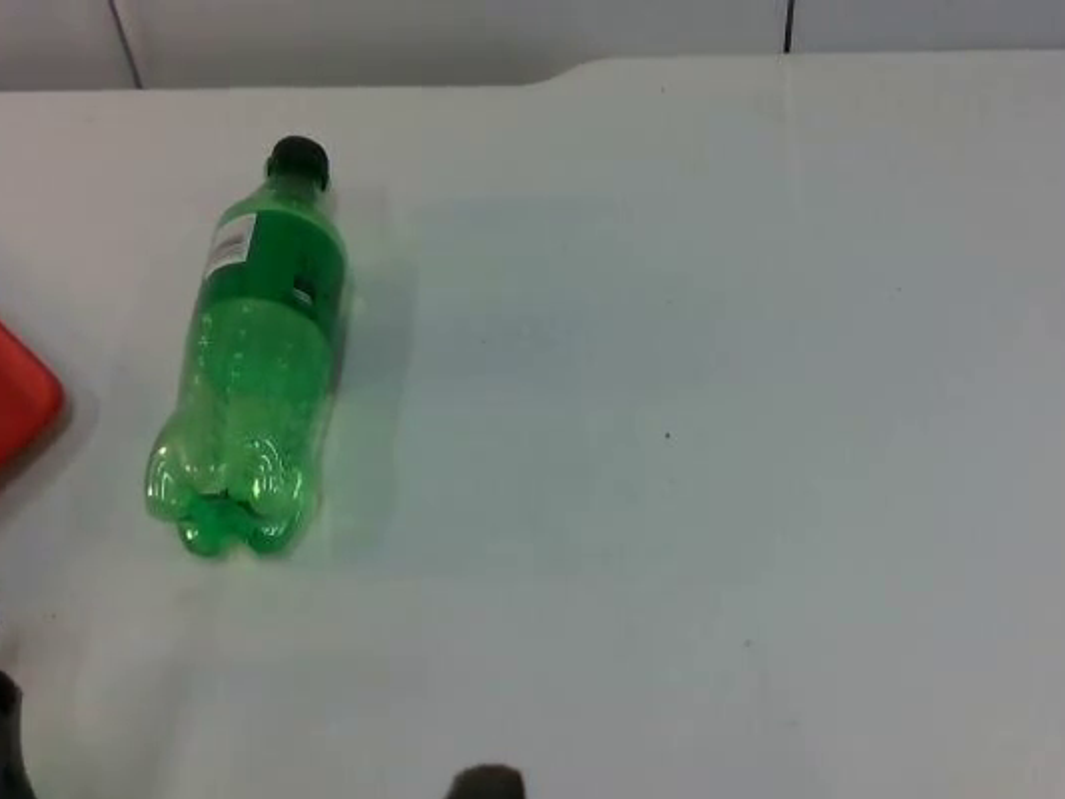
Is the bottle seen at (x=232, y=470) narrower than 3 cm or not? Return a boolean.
False
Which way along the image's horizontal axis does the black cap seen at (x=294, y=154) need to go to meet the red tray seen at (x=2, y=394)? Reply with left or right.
Left.
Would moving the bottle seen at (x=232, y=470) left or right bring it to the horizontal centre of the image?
Right.
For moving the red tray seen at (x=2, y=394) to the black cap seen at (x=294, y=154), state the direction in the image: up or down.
Up.
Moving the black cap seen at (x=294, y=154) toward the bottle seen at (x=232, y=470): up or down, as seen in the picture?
Down.
